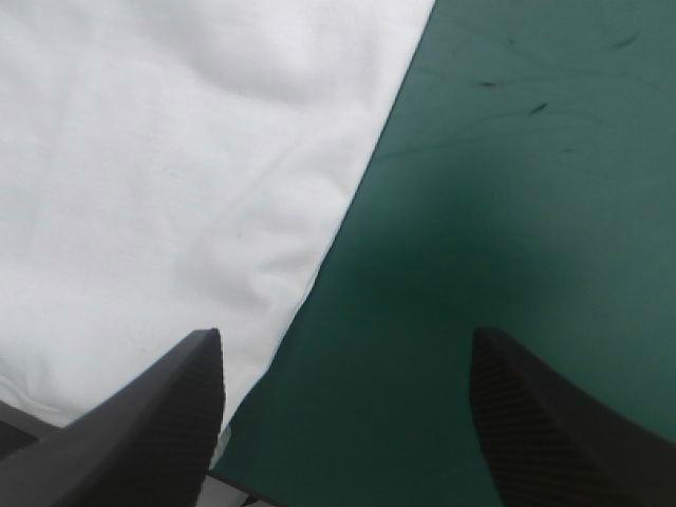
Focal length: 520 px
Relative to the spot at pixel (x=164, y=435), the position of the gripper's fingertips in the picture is higher.
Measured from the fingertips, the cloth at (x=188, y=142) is 122mm away.
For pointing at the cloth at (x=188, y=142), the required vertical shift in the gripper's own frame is up.
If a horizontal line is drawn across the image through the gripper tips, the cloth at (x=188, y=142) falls above it.
